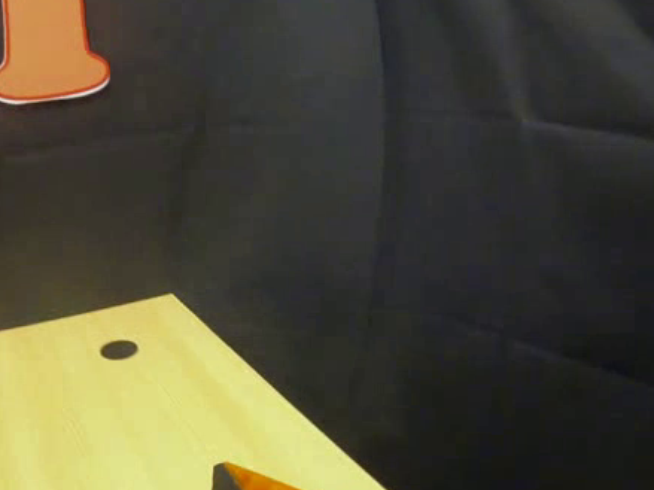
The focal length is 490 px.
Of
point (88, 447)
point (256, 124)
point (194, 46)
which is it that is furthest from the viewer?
point (256, 124)

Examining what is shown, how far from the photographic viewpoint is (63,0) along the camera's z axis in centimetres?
47.2

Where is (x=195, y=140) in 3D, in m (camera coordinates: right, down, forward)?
(-0.187, -0.178, 0.682)

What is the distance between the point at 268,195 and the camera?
29.64 inches

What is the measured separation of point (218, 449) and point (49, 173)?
446mm

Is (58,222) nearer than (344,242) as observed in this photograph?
Yes

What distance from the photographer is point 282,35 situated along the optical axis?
686mm

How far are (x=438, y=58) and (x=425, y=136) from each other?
0.473 feet

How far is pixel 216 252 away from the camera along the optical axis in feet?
2.468

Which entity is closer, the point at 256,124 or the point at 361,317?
the point at 256,124

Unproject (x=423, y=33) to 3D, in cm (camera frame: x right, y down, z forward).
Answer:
(20.0, -37.1, 71.1)

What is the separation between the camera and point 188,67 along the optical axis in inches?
24.93

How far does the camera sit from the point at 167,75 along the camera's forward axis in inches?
24.20

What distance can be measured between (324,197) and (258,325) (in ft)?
0.889

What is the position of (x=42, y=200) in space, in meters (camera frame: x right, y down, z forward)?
(-0.371, -0.073, 0.547)

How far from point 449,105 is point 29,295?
2.392ft

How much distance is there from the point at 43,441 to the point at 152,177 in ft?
1.440

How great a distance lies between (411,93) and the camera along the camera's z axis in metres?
0.749

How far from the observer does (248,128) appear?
0.714 meters

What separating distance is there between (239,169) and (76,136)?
256 millimetres

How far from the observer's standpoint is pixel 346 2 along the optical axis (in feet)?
2.319

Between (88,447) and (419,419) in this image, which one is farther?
(419,419)

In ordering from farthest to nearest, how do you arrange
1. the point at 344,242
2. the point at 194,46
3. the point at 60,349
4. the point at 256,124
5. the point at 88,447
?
the point at 344,242 → the point at 256,124 → the point at 194,46 → the point at 60,349 → the point at 88,447
